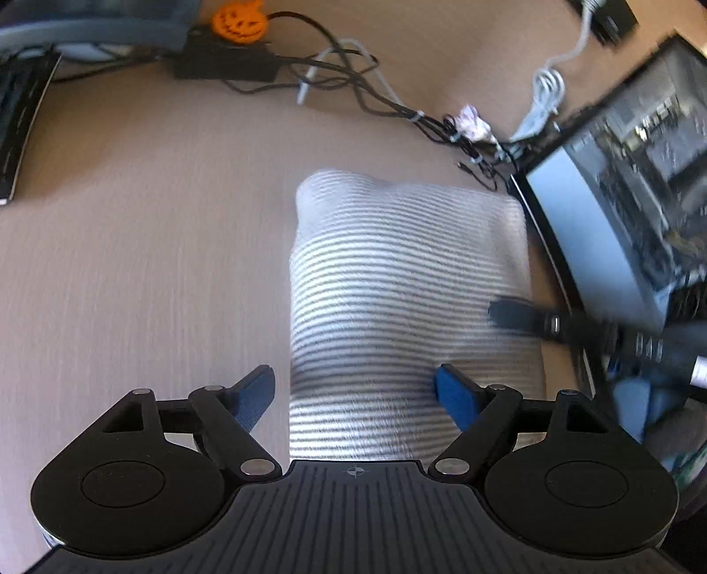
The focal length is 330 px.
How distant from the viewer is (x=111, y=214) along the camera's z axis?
163mm

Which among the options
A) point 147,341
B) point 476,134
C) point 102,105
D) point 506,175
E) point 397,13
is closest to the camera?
point 147,341

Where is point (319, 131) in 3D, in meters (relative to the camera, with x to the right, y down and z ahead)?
(-0.032, -0.154, 0.293)

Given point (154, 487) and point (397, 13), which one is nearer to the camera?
point (154, 487)

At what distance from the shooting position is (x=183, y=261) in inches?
7.00

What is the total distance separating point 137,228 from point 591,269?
1.545 feet

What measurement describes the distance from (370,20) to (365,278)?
1.060ft

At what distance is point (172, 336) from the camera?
0.157 metres

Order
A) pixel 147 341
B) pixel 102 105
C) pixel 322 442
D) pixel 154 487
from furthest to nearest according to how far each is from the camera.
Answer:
pixel 102 105
pixel 147 341
pixel 322 442
pixel 154 487

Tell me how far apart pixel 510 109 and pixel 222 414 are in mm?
526

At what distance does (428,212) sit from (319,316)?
0.084 m

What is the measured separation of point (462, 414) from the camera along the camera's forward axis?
0.362ft

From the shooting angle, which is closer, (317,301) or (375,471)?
(375,471)

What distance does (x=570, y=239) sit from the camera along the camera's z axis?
0.373 meters

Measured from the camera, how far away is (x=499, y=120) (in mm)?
426

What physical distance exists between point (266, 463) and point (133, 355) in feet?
0.407

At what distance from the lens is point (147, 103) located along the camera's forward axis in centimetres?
20.8

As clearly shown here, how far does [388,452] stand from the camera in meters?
0.120

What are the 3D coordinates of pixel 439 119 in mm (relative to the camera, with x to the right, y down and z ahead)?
(124, -244, 414)

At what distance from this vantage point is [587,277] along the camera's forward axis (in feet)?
1.139

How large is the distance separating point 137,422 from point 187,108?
0.260 meters

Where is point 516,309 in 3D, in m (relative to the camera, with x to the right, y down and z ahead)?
(0.085, 0.009, 0.156)

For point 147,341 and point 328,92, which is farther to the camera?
point 328,92
